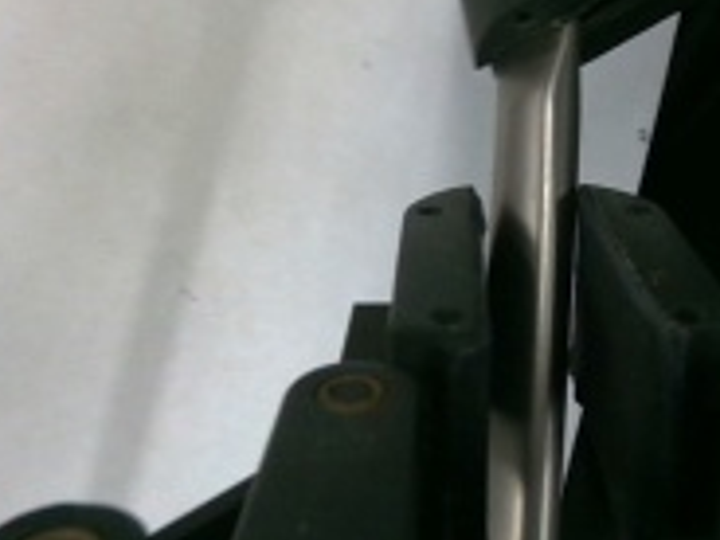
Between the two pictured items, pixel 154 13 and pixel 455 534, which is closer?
pixel 455 534

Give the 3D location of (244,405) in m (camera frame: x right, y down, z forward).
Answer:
(-0.023, 0.027, 0.179)

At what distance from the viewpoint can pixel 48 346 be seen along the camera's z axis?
17.2 centimetres

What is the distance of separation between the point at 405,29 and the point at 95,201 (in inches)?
2.81

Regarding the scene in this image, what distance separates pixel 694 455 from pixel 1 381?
0.139 metres

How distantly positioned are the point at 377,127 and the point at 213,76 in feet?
0.114

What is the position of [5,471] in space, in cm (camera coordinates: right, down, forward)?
(-6.6, 3.8, 17.3)

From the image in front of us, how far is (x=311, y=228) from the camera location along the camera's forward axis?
0.582 ft

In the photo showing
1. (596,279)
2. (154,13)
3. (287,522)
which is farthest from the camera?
(154,13)

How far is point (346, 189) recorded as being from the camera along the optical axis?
178 mm

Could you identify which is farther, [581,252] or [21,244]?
[21,244]

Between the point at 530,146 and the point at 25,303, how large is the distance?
116mm

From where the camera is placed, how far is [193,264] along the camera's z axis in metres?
0.174

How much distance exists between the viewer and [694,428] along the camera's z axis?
68 mm

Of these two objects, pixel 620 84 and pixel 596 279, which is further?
pixel 620 84

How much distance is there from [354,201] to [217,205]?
2.8 cm

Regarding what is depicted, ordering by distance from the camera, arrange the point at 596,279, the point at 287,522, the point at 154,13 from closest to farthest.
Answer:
the point at 287,522 → the point at 596,279 → the point at 154,13

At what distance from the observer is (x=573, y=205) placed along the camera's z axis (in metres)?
0.091

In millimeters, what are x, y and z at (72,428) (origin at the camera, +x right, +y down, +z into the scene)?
(-55, 30, 174)

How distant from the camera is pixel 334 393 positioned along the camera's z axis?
0.069 meters

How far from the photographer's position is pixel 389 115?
6.99 inches

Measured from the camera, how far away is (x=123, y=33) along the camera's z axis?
168mm

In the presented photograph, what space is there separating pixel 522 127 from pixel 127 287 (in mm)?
105
